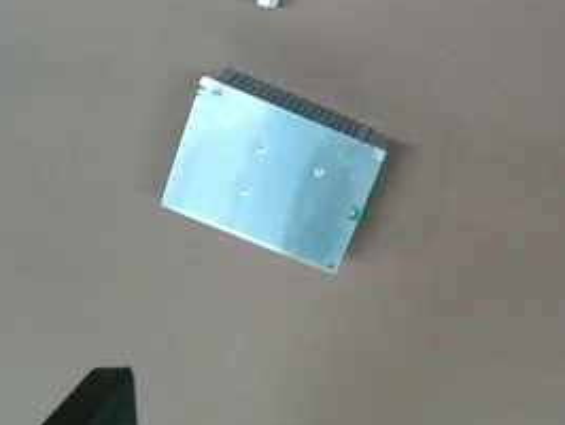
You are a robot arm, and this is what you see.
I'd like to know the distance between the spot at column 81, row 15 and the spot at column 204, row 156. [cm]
Somewhere around 13.3 centimetres.
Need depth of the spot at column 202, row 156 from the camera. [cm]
I'd say 56.8 centimetres.
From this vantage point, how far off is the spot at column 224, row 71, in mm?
582 millimetres or so.
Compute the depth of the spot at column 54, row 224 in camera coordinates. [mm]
I'd say 657 millimetres.
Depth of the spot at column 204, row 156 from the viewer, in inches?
22.4 inches or so.
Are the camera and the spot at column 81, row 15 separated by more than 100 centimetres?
no
